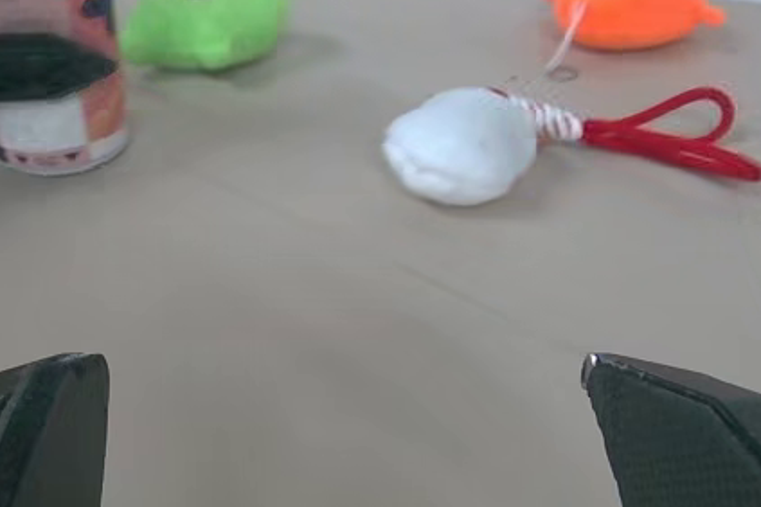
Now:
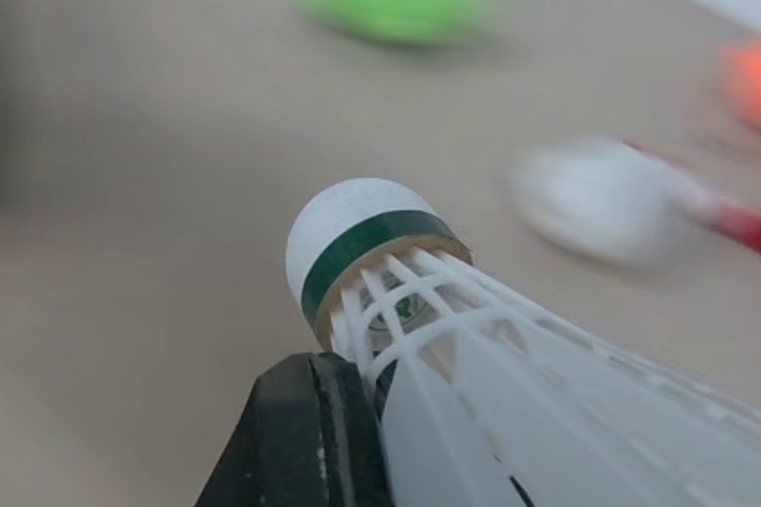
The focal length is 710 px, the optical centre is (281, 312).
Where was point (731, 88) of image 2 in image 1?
[557, 20]
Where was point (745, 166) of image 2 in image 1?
[593, 82]
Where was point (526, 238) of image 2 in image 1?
[408, 205]
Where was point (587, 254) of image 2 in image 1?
[472, 202]
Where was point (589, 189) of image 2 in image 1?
[452, 139]
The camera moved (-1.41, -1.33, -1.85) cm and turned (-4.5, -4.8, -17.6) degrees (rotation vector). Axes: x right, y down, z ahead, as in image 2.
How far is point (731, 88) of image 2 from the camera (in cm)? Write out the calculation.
In image 1: (557, 20)
Lens distortion: small
With the camera's turn undone = (557, 20) rotated by (4.5, 4.8, 17.6) degrees = (729, 55)
Parallax in y = 55 - 88 = -33 px
Pixels from centre = 55 - 312 = -257 px
Depth = (focal length × move down - pixels from centre × move ahead) / parallax = (710 × (-1.33) - (-257) × (-1.85)) / (-33) = (-944.3 - 475.45) / (-33) = -1419.75 / (-33) = 43.0 cm
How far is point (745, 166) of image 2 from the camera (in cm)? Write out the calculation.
In image 1: (593, 82)
Lens distortion: small
With the camera's turn undone = (593, 82) rotated by (4.5, 4.8, 17.6) degrees = (744, 131)
Parallax in y = 131 - 166 = -35 px
Pixels from centre = 131 - 312 = -181 px
Depth = (focal length × move down - pixels from centre × move ahead) / parallax = (710 × (-1.33) - (-181) × (-1.85)) / (-35) = (-944.3 - 334.85) / (-35) = -1279.15 / (-35) = 36.5 cm
